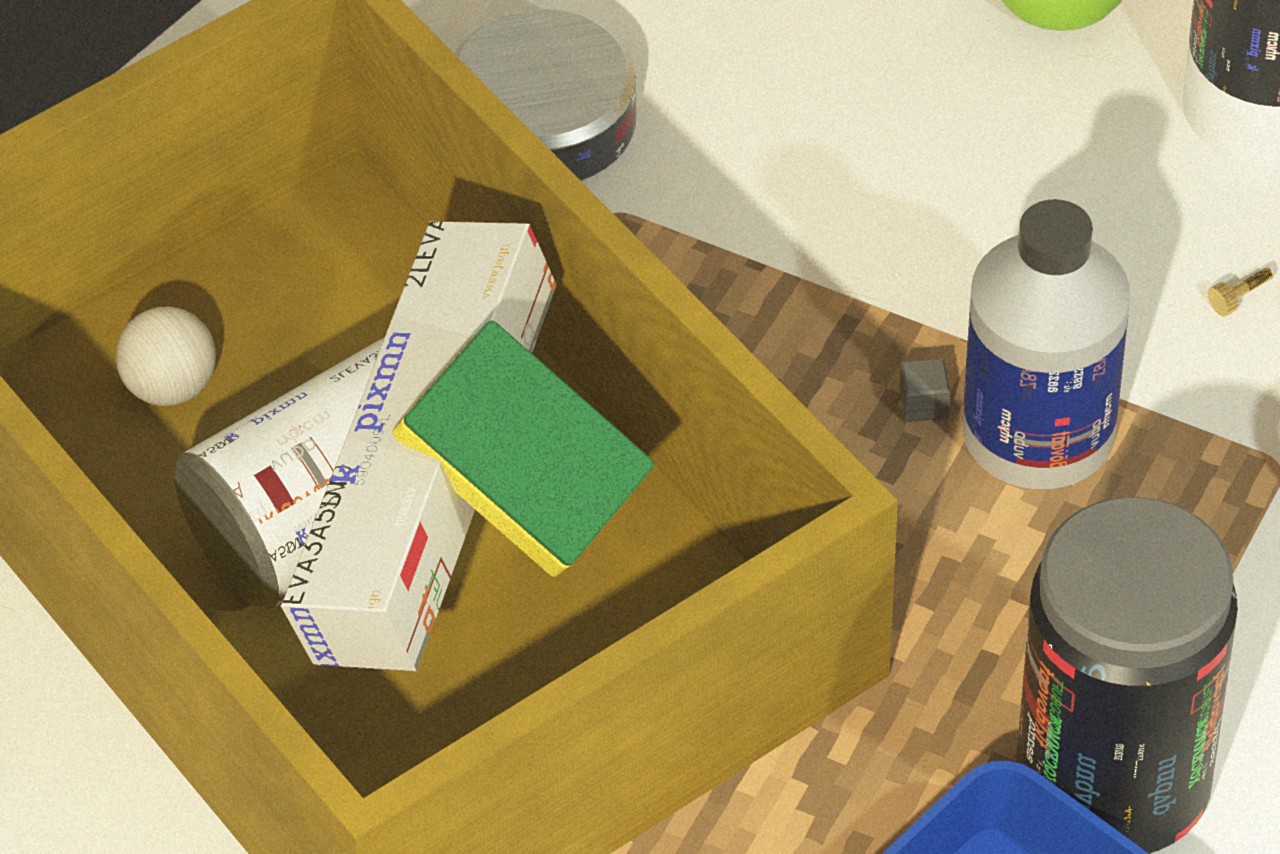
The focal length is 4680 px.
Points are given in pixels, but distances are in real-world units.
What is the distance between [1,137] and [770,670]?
15.77 inches

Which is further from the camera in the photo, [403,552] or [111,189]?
[111,189]

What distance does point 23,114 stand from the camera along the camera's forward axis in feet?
9.929

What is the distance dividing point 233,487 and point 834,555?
0.252 metres

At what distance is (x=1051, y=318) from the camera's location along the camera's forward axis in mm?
1917

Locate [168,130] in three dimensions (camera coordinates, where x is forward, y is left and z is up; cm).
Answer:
(201.5, 20.3, 12.8)

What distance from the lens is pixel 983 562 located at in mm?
1970

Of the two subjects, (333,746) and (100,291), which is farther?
(100,291)

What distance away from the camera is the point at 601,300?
1.958 metres

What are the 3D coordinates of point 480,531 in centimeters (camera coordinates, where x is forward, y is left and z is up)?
(198.1, 6.8, -4.4)

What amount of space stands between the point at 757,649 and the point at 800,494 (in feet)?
0.241

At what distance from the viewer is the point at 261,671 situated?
1937 mm

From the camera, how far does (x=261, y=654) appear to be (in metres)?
1.943

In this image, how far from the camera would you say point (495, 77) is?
6.883ft

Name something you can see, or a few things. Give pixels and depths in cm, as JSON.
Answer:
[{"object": "box", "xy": [392, 487], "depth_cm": 184.9}, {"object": "bolt", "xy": [1230, 295], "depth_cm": 204.2}]

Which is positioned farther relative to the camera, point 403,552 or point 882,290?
point 882,290

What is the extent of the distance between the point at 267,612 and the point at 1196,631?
1.350 ft

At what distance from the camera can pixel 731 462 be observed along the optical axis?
192.9 centimetres
